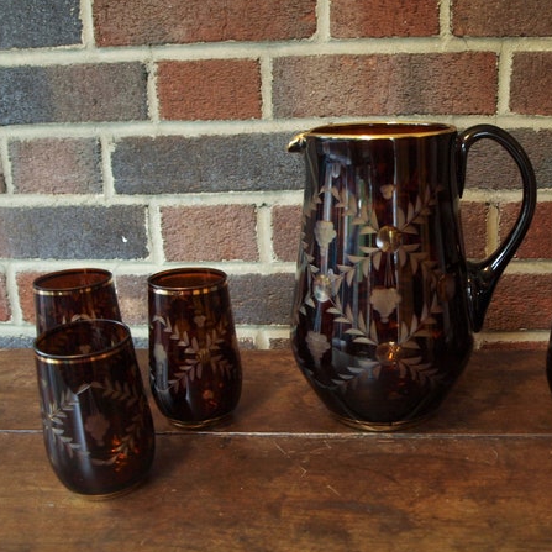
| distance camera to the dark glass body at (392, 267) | 69.3cm |
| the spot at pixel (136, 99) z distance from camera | 91.0cm |
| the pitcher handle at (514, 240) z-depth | 74.6cm |
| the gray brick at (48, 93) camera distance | 91.7cm |
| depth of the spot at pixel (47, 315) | 77.8cm |
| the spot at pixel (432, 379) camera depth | 72.5cm |
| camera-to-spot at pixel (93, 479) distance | 65.9cm |
